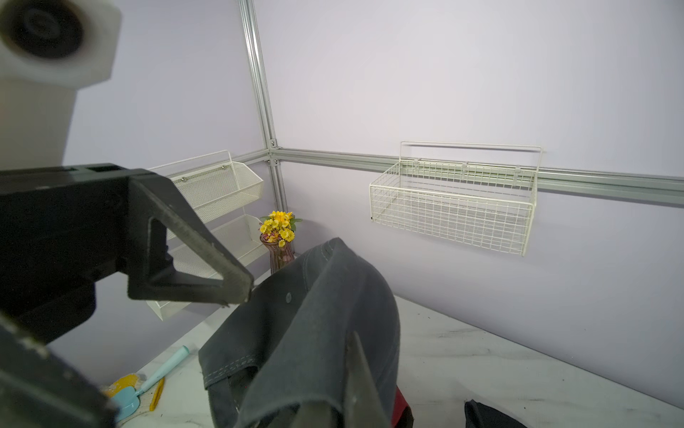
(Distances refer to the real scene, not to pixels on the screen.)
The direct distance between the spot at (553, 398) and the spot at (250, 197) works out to 79 cm.
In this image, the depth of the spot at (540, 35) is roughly 38 cm.
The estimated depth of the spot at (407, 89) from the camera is 53 cm.
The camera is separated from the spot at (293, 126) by 77 cm.
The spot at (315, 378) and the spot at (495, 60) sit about 54 cm from each other.
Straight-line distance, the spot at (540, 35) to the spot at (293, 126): 61 cm.
